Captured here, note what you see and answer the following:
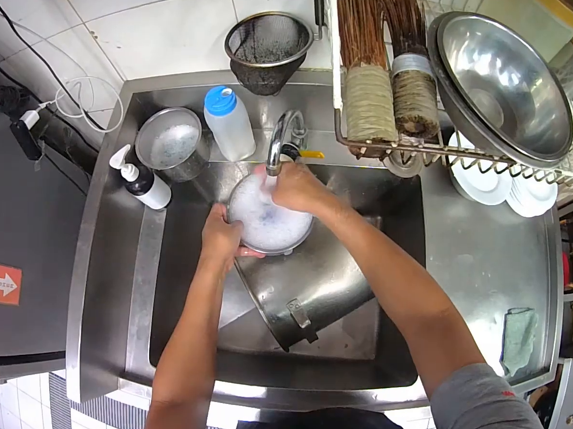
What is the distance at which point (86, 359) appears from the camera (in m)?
0.422

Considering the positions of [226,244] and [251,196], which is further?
[251,196]

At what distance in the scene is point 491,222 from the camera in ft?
2.043

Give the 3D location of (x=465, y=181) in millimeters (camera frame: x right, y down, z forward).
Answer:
(403, -72, 575)

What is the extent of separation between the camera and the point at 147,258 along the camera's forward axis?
629 mm

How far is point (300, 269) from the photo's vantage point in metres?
0.668

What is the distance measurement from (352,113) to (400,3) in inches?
7.34

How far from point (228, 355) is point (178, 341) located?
0.644m

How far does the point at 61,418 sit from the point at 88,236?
186.3cm

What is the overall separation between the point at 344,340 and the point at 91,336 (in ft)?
2.475

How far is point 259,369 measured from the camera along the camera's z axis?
0.877 metres

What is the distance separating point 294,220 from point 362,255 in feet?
0.547

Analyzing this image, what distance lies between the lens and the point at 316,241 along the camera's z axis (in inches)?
26.98

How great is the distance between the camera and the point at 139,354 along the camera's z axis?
573 millimetres

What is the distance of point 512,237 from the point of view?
0.610 meters

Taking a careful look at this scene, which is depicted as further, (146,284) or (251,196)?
(146,284)

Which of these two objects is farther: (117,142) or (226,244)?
(117,142)

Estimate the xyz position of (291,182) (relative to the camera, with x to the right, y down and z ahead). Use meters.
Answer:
(0.008, -0.047, 0.442)

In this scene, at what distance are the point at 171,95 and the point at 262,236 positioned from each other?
0.436m

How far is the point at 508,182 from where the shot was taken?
572mm

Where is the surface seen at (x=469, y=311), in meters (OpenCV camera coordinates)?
(0.442, 0.229, 0.582)
